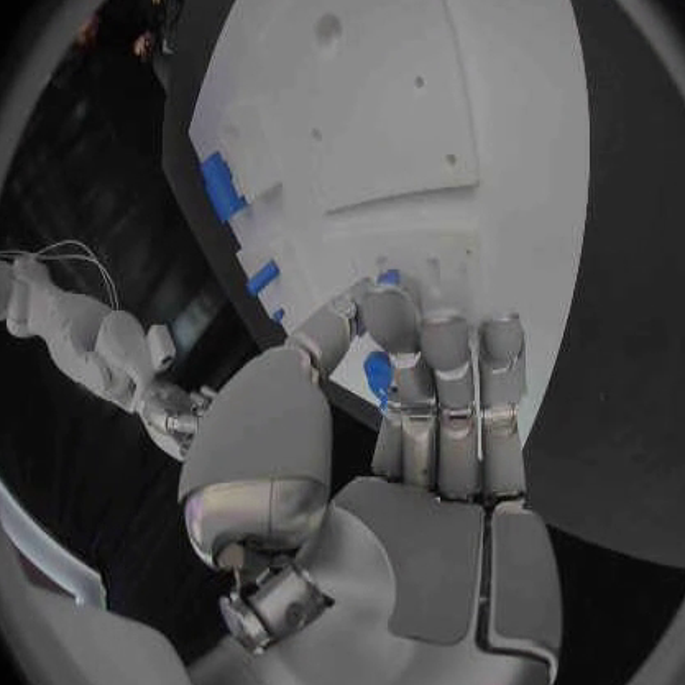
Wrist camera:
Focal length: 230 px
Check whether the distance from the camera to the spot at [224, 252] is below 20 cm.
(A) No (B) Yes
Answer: A
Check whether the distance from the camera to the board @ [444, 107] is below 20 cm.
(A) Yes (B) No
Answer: A
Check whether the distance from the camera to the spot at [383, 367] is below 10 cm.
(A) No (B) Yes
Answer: A
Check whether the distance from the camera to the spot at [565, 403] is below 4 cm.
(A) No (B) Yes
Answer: A
